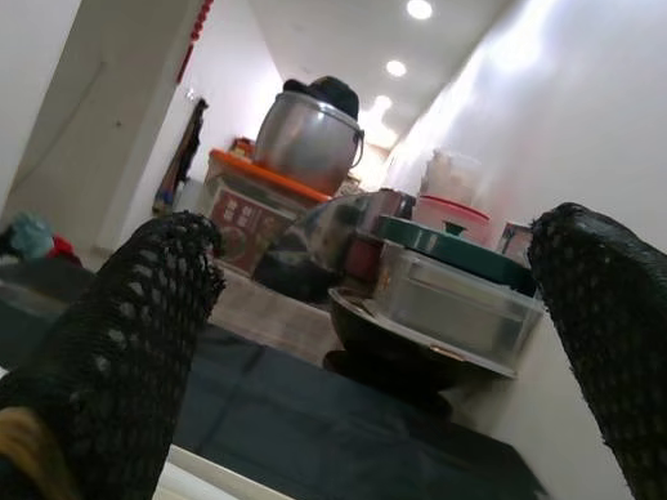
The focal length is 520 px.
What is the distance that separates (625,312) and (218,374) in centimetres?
60.5

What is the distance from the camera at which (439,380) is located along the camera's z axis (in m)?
0.96

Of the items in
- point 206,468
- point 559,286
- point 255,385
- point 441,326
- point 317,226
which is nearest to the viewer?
point 559,286

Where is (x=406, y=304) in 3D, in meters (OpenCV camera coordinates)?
(0.129, 0.096, 0.939)

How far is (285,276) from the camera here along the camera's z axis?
128.4cm

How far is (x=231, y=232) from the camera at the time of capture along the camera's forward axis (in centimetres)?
129.7

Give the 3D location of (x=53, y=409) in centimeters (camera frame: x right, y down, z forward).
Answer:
(-3.4, 1.9, 6.3)

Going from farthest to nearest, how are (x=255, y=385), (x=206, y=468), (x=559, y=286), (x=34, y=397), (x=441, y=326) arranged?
1. (x=441, y=326)
2. (x=255, y=385)
3. (x=206, y=468)
4. (x=559, y=286)
5. (x=34, y=397)

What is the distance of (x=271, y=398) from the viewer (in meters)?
0.64

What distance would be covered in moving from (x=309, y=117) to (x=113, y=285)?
1.28m

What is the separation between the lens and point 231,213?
1.30m

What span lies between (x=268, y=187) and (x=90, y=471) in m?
1.24

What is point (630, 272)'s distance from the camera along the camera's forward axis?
0.07 m

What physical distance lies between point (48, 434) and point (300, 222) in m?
1.22

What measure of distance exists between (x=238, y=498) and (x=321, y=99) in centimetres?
109.0

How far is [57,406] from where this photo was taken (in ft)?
0.21

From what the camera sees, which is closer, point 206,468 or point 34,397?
point 34,397

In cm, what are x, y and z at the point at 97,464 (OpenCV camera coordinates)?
(-3.0, 2.7, 6.7)

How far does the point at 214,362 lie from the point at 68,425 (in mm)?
623

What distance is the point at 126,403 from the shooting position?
69mm

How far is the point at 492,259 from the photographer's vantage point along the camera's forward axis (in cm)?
93.6

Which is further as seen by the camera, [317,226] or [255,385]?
[317,226]

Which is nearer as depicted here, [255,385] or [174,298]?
[174,298]
